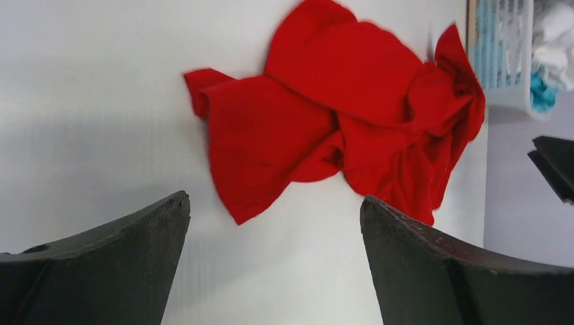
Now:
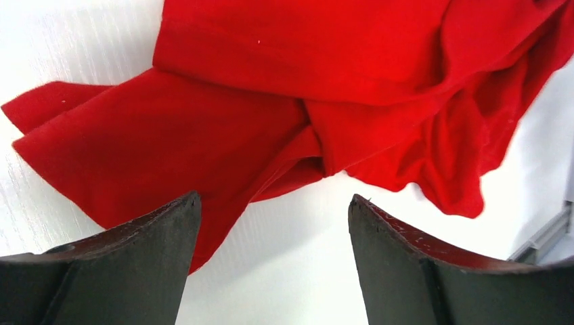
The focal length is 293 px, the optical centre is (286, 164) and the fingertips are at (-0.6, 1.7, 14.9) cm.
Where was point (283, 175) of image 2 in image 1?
[316, 164]
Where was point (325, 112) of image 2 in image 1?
[347, 123]
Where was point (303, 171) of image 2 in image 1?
[326, 166]
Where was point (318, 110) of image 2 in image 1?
[344, 121]
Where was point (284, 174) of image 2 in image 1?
[317, 163]
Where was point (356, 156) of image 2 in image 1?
[361, 160]
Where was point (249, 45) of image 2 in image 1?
[312, 72]
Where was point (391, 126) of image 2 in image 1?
[380, 144]
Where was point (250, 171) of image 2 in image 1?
[298, 156]
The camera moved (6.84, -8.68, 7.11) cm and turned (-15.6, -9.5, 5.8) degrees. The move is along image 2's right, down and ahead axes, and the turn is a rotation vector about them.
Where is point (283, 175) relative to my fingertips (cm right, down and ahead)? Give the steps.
In image 1: (316, 164)
Lens distortion: small
Corrected for the turn = (316, 164) rotated by (15.6, 9.5, -5.8) degrees = (364, 75)
Disparity in y = 75 − 175 = -100 px
Pixels from centre = 75 − 164 = -89 px
Depth = (focal length × move down − pixels from centre × move ahead) ÷ disparity = (293 × (-8.68) − (-89) × 7.11) ÷ (-100) = (-2543.24 − (-632.79)) ÷ (-100) = -1910.45 ÷ (-100) = 19.1 cm
Right of the camera = (x − centre x) × depth ÷ focal length = (283 − 286) × 19.1 ÷ 293 = -0.2 cm
Down from the camera = (y − centre y) × depth ÷ focal length = (175 − 164) × 19.1 ÷ 293 = 0.7 cm
Offset = (right, down, depth) − fingertips = (-0.2, 0.7, 19.1) − (-0.6, 1.7, 14.9) = (0.4, -1.0, 4.2) cm
Would closing now pinch that exact spot? no
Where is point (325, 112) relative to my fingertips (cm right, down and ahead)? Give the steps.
In image 1: (347, 123)
Lens distortion: small
Corrected for the turn = (347, 123) rotated by (15.6, 9.5, -5.8) degrees = (398, 22)
Disparity in y = 22 − 112 = -90 px
Pixels from centre = 22 − 164 = -142 px
Depth = (focal length × move down − pixels from centre × move ahead) ÷ disparity = (293 × (-8.68) − (-142) × 7.11) ÷ (-90) = (-2543.24 − (-1009.62)) ÷ (-90) = -1533.62 ÷ (-90) = 17.0 cm
Right of the camera = (x − centre x) × depth ÷ focal length = (325 − 286) × 17.0 ÷ 293 = 2.3 cm
Down from the camera = (y − centre y) × depth ÷ focal length = (112 − 164) × 17.0 ÷ 293 = -3.0 cm
Offset = (right, down, depth) − fingertips = (2.3, -3.0, 17.0) − (-0.6, 1.7, 14.9) = (2.9, -4.7, 2.1) cm
Would closing now pinch that exact spot? no
